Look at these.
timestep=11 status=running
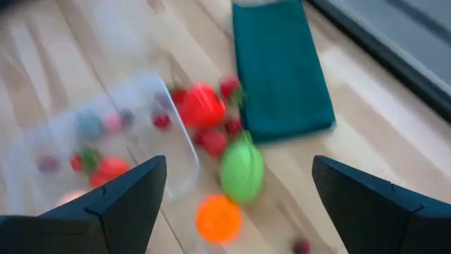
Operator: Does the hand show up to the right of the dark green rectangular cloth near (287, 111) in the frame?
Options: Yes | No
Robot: No
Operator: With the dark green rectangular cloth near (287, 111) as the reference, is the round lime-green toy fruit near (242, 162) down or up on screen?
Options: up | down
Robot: down
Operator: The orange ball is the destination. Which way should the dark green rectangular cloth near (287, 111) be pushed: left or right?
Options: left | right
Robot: left
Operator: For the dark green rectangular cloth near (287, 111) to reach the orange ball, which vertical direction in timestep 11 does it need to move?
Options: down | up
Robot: down
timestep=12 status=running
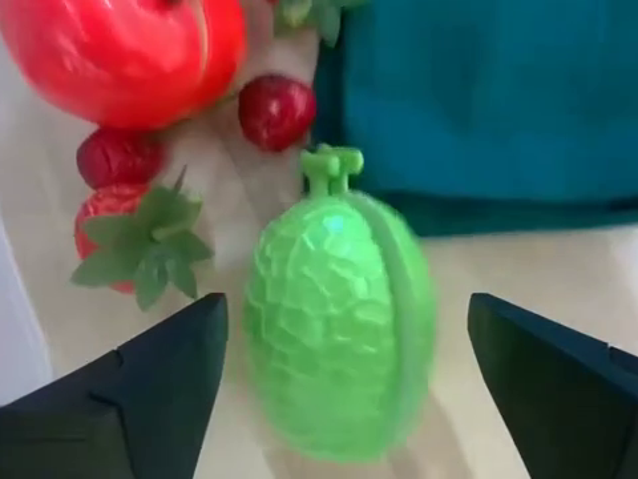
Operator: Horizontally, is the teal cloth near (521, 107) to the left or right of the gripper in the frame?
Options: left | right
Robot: right
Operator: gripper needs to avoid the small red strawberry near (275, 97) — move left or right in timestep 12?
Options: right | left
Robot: right
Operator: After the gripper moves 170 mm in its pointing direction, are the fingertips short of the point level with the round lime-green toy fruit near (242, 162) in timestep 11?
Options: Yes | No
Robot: No
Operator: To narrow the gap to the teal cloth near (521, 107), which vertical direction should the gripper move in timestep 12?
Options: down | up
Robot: up
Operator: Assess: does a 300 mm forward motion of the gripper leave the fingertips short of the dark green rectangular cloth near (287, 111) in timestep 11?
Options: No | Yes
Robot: No
